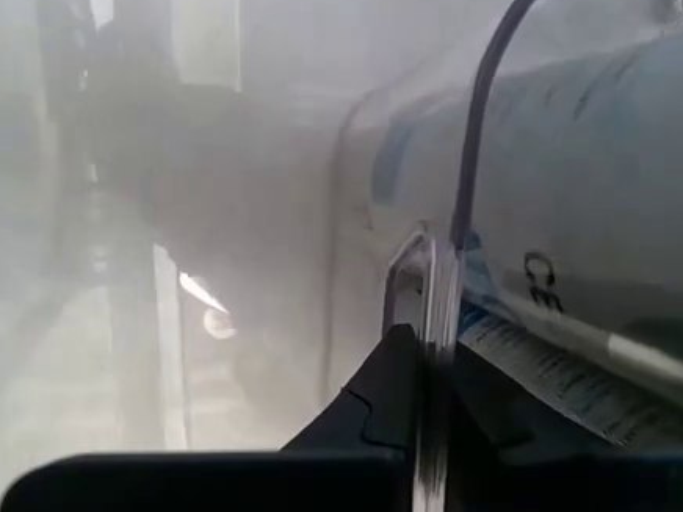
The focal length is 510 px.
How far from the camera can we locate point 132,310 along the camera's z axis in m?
0.171

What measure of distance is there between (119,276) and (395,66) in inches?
4.56

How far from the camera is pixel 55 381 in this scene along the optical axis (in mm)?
170

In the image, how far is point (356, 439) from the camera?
0.197ft

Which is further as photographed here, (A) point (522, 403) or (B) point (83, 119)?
(B) point (83, 119)

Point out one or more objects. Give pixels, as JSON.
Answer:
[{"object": "bin wall", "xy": [439, 302]}]

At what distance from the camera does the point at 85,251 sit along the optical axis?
163 mm

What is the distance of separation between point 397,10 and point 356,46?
19 millimetres

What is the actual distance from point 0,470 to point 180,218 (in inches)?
4.03

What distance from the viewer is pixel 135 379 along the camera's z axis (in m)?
0.177

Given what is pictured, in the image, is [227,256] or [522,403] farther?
[227,256]

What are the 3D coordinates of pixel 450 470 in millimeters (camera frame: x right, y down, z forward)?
(17, 33, 76)

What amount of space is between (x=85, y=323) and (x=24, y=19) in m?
0.090

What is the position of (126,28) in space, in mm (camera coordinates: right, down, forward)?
(-63, -66, 151)

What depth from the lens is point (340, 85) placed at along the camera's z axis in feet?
0.563

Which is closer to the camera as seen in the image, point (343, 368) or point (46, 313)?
point (46, 313)

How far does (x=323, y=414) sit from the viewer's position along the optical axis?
0.067 meters

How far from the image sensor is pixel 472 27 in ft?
0.586
